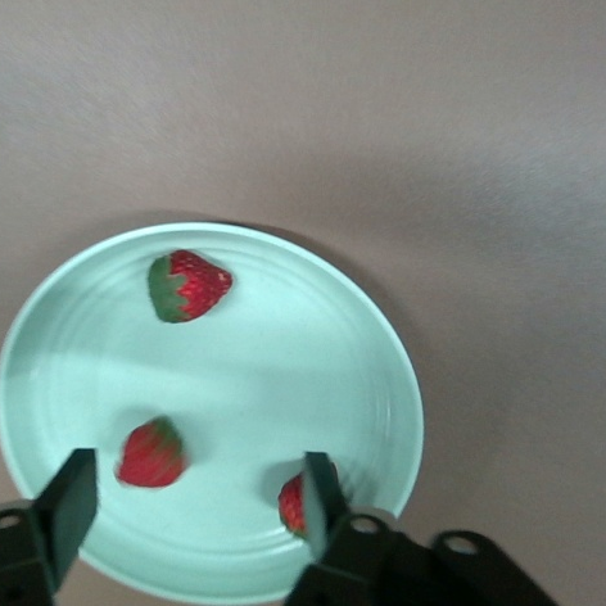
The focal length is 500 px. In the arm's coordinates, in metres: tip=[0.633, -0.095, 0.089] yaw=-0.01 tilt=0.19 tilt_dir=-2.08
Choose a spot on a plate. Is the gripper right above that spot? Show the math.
Plate: at (240, 375)
Where the gripper would land: (226, 384)
Error right in the picture ≈ 0.007 m
Error up in the picture ≈ 0.005 m
Picture right, in the arm's axes = (cos(yaw), sin(yaw)) = (cos(-0.01), sin(-0.01)) = (1.000, -0.010)
Picture up, in the arm's axes = (-sin(yaw), cos(yaw)) = (0.010, 1.000)
Move = error right · picture right + error up · picture up = 0.007 · (1.000, -0.010) + 0.005 · (0.010, 1.000) = (0.007, 0.005) m
Goal = tip + move = (0.633, -0.095) + (0.007, 0.005) = (0.640, -0.090) m
Length of the move = √(0.007² + 0.005²) = 0.009 m
Lined up (within 0.02 m)? 0.009 < 0.02, so yes
